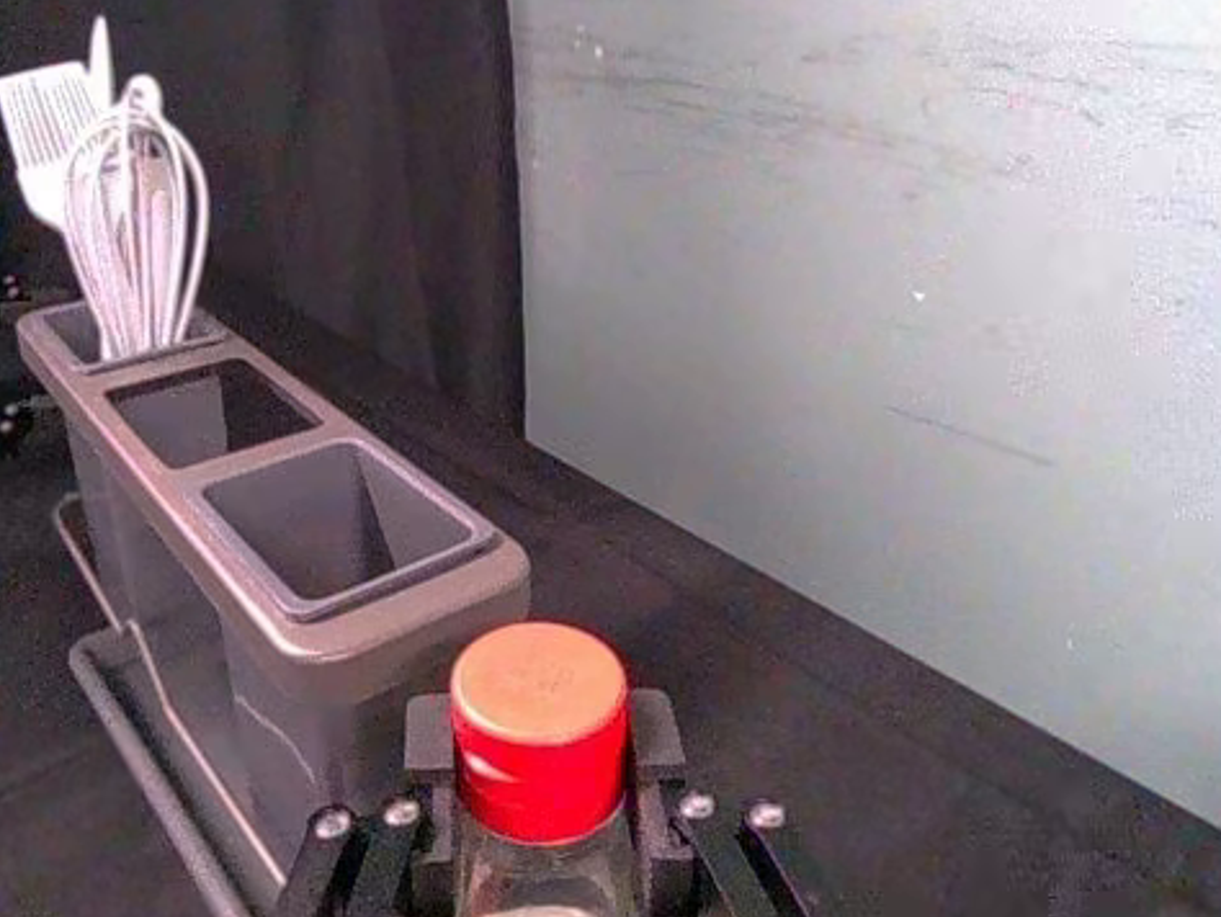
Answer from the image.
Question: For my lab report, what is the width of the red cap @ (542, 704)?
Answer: Roughly 2.4 centimeters.

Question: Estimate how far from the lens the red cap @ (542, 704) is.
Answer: Roughly 14.2 centimeters.

